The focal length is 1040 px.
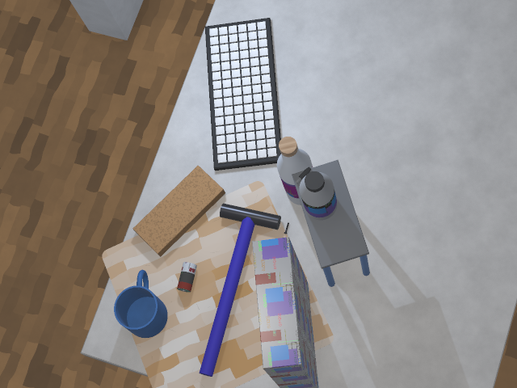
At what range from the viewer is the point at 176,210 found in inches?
75.44

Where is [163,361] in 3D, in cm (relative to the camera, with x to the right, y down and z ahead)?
(-17.0, 30.0, 185.4)

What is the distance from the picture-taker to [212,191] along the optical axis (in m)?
1.918

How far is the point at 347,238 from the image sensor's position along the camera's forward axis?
1.686m

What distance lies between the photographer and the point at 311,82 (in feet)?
6.514

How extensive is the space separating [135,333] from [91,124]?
1.260 meters

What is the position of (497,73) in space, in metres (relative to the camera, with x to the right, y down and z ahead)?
(0.446, -0.226, 1.937)

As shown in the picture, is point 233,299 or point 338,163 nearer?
point 338,163

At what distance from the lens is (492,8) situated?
1.980 meters

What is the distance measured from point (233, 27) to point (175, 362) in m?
0.658

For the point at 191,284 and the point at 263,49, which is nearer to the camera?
the point at 191,284

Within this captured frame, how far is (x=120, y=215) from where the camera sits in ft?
9.465

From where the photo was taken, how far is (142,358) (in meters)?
1.862

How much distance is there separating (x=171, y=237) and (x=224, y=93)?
0.300 metres

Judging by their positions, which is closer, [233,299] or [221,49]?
[233,299]

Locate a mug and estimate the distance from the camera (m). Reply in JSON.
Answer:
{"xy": [140, 309], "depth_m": 1.887}

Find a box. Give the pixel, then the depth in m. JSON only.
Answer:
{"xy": [178, 210], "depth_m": 1.915}

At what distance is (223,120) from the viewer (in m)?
1.968

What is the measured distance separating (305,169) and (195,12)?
1441 millimetres
